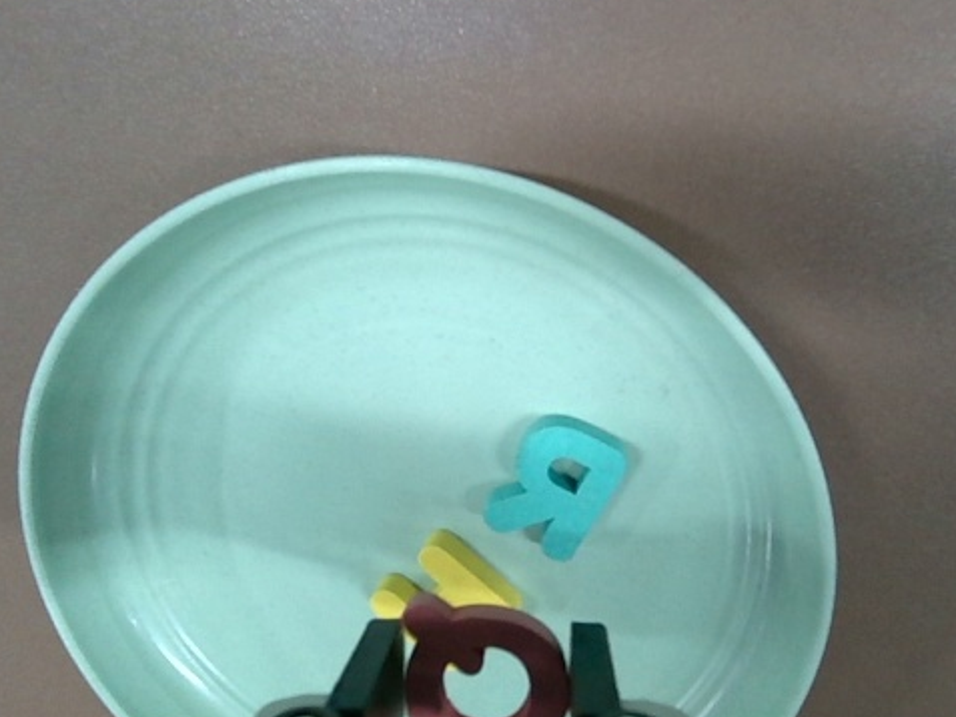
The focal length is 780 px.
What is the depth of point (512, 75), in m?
0.171
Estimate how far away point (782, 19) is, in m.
0.162
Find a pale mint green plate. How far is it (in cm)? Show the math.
Pixel: (297, 381)
Opposite edges: (23, 450), (816, 456)
Span in the image = √((816 - 23)² + (456 - 450)²) = 793 px
True span ≈ 18.5 cm
Distance = focal length · true span / span in the image = 780 · 18.5 / 793 = 18.2 cm
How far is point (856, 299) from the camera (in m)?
0.180
